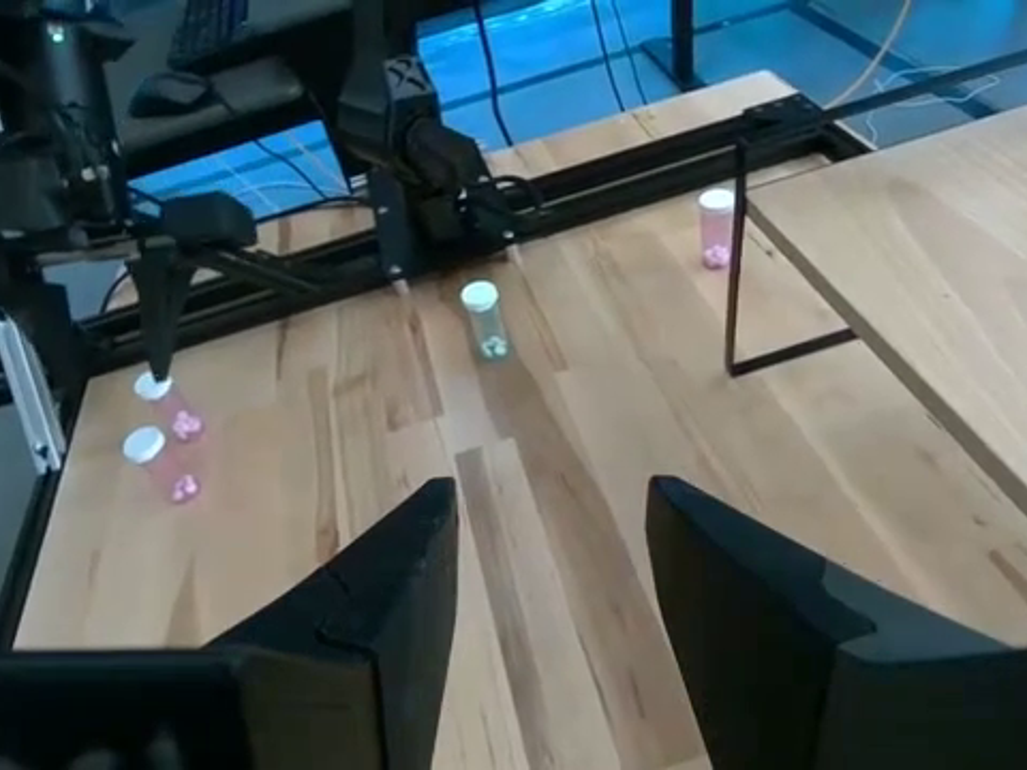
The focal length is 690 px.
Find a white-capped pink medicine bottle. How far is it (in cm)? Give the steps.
Location: (148, 452)
Edge pixels: (132, 432), (193, 497)
Size in pixels = sqrt((193 - 132)^2 + (497 - 432)^2) = 89 px
Physical size: about 6.6 cm
Distance = focal length * physical size / size in pixels = 690 * 6.6 / 89 = 51.2 cm
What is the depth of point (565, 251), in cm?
61.9
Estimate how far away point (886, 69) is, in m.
2.306
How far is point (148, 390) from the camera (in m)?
0.514
